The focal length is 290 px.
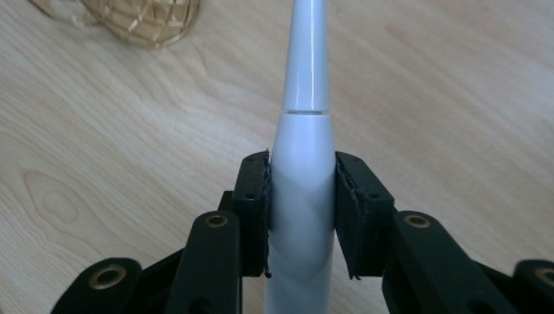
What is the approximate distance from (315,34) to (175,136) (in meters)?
0.124

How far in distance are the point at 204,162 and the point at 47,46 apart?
0.463 ft

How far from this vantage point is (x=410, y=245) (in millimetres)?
61

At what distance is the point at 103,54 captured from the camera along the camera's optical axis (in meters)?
0.194

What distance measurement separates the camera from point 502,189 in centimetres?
17.0

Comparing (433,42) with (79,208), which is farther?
(433,42)

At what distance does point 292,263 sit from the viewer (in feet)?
0.304

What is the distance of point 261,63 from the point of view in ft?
0.628

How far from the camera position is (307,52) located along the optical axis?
83mm

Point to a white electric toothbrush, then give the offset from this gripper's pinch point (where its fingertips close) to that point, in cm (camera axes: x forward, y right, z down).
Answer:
[303,162], offset (-2.6, -0.1, -0.5)

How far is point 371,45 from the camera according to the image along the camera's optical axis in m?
0.195

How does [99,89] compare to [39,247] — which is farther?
[99,89]

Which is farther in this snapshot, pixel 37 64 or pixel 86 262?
pixel 37 64

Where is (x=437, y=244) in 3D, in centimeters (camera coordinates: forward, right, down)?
(6.1, 3.5, 1.9)

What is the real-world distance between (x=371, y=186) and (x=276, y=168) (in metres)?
0.029

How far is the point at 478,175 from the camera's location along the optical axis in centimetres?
17.2

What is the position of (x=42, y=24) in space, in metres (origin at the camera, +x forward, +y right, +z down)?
(0.200, -0.166, -0.094)

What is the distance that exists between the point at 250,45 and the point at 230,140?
70 mm
